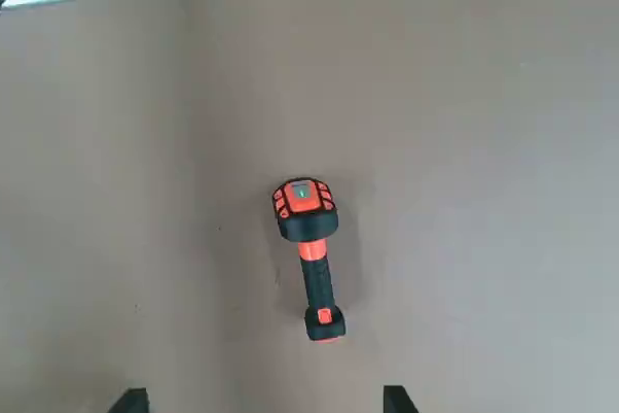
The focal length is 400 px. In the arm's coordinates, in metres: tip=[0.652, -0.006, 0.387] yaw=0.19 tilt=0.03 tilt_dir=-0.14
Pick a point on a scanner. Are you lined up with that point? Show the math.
Scanner: at (310, 252)
Going straight down, the gripper lands at: (277, 254)
Gap right in the picture ≈ 0.037 m
Gap up in the picture ≈ 0.012 m
Picture right, in the arm's axes = (cos(yaw), sin(yaw)) = (cos(0.19), sin(0.19)) = (0.982, 0.189)
Picture up, in the arm's axes = (-sin(yaw), cos(yaw)) = (-0.189, 0.982)
Move = gap right × picture right + gap up × picture up = 0.037 × (0.982, 0.189) + 0.012 × (-0.189, 0.982) = (0.034, 0.019) m
Goal = tip + move = (0.652, -0.006) + (0.034, 0.019) = (0.686, 0.013) m
Length of the move = √(0.034² + 0.019²) = 0.039 m
Lined up (within 0.02 m)? 0.039 ≥ 0.02, so no
